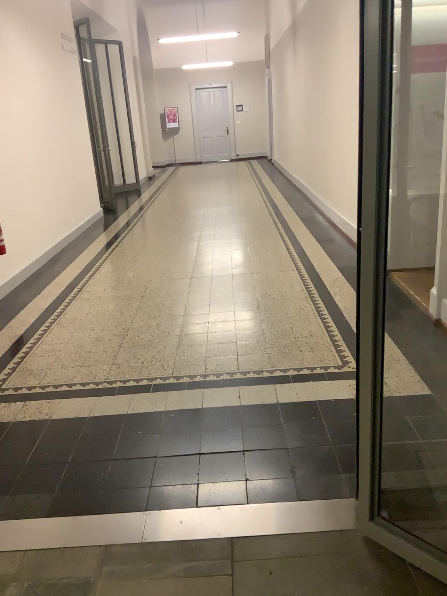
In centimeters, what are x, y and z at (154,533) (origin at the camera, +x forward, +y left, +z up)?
(193, 25, -86)

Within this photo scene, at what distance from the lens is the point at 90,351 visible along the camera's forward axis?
3514 mm

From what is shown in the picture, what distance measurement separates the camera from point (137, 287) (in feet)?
15.6

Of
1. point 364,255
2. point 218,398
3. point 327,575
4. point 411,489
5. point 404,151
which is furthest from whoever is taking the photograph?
point 404,151

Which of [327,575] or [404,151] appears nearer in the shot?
[327,575]

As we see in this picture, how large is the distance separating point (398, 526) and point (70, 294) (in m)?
3.63

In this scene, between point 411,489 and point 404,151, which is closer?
point 411,489

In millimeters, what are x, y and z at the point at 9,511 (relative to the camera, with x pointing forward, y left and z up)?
(2098, 852, -849)

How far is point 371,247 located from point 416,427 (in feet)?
2.01

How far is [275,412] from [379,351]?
1.16 meters

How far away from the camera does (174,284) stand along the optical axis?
4756 millimetres

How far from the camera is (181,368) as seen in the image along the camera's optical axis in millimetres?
3183

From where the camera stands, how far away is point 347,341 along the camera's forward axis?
3403mm

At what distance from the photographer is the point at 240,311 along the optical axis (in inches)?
158

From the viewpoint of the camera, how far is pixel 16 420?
277cm

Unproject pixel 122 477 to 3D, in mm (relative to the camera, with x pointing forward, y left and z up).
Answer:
(2249, 430, -764)

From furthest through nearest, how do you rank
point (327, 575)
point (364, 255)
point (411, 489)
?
point (411, 489) → point (327, 575) → point (364, 255)

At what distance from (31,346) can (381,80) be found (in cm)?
306

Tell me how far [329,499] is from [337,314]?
1.94 metres

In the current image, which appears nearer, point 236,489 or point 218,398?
point 236,489

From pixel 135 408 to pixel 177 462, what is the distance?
0.56m

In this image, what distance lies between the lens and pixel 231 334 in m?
3.63

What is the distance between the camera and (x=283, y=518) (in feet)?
6.43
